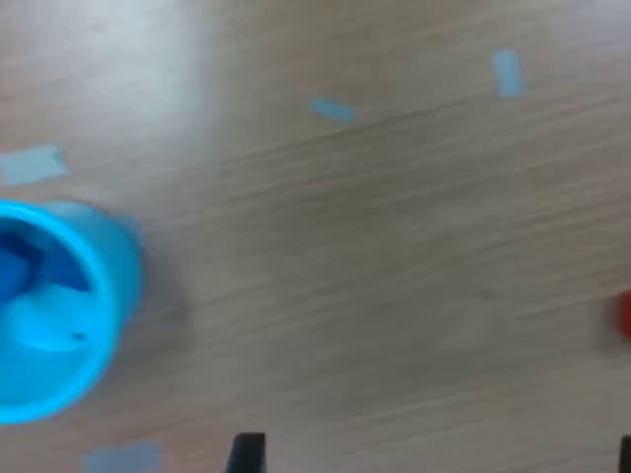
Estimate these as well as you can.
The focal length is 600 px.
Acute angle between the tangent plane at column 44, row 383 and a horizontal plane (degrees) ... 87 deg
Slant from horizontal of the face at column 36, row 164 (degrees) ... 1 deg
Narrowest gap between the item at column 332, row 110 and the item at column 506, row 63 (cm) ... 7 centimetres
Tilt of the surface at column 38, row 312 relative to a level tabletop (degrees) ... 4 deg
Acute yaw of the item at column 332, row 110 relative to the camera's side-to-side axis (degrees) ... 17 deg
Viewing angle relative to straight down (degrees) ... 11 deg
